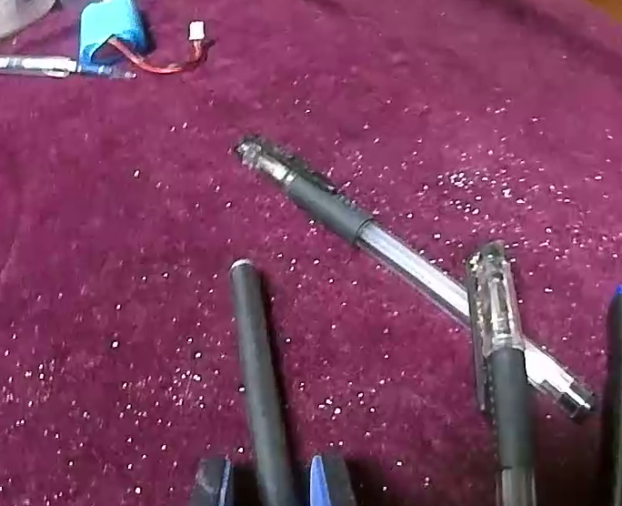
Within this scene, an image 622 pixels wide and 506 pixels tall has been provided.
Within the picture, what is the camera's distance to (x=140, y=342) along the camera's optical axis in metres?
0.153

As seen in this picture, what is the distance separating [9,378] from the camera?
0.482 feet

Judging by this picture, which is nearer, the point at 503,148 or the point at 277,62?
the point at 503,148

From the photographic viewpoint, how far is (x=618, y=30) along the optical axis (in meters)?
0.271

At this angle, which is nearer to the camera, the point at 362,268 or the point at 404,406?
the point at 404,406

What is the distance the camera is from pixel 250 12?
304 millimetres

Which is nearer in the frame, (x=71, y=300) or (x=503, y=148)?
(x=71, y=300)

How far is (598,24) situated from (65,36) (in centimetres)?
31.6

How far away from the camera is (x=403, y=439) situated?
0.426 ft

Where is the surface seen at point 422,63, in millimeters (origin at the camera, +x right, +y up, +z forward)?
(53, 91, 254)

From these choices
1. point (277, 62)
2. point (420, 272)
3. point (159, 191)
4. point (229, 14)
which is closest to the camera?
point (420, 272)

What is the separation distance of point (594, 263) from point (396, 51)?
0.148 m

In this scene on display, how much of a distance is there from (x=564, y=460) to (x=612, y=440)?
0.014 metres

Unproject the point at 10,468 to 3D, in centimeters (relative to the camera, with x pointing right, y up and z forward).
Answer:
(-8.0, -5.6, 12.7)

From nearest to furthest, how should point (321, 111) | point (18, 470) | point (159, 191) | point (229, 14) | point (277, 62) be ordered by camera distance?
point (18, 470) < point (159, 191) < point (321, 111) < point (277, 62) < point (229, 14)

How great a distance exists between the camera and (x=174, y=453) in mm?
130

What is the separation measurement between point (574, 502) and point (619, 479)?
0.57 inches

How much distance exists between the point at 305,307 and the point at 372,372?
0.092 feet

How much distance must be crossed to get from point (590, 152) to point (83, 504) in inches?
8.54

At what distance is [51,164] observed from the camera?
21.8cm

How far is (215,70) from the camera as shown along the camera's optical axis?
0.846 feet

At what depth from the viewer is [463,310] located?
0.492 feet

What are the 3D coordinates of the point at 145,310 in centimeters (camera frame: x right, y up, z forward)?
(-4.9, -1.7, 16.1)
